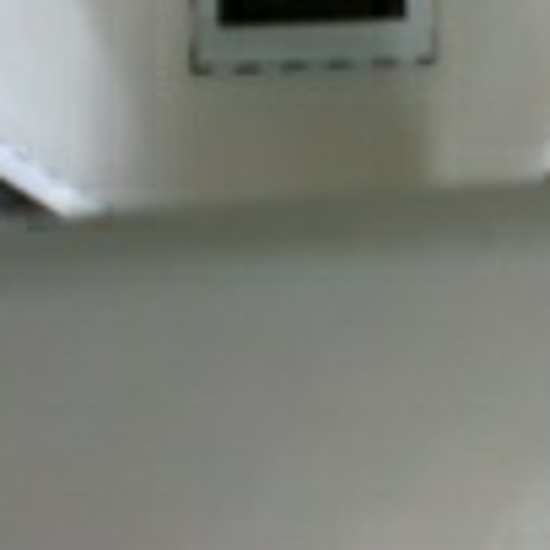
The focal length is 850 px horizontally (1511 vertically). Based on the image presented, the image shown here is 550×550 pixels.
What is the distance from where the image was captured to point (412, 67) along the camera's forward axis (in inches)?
3.63

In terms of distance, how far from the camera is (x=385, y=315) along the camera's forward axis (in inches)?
2.15

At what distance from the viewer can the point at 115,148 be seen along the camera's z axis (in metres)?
0.092

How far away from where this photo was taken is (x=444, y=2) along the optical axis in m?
0.093

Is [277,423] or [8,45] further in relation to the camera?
[8,45]

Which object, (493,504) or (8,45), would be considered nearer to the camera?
(493,504)

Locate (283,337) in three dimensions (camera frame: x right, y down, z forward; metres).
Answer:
(0.001, 0.002, 0.054)

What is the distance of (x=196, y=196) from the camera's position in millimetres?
91

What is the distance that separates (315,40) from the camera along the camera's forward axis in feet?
0.297

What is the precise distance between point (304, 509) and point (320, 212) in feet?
0.038

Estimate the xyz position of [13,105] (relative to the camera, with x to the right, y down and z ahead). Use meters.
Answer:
(-0.029, -0.011, 0.097)

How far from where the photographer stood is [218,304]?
0.053m

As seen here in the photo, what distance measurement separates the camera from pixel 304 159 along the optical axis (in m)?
0.091

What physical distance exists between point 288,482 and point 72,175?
0.152ft

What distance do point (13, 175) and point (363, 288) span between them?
58mm

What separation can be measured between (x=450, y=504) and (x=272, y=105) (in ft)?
0.127

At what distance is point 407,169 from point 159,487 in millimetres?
44

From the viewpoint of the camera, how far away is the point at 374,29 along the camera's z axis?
9.1 cm

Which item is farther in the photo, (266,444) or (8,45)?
(8,45)

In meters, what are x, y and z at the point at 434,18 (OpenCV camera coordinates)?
(0.017, -0.016, 0.093)
